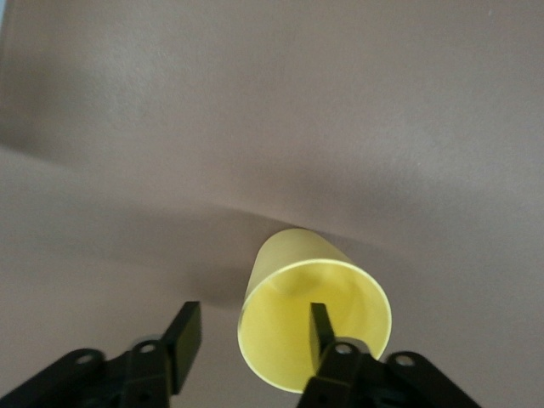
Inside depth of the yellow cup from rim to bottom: 8 cm
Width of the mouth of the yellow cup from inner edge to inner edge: 7 cm
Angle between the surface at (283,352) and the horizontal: 82 degrees
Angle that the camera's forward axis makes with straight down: 14 degrees
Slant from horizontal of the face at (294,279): 8 degrees
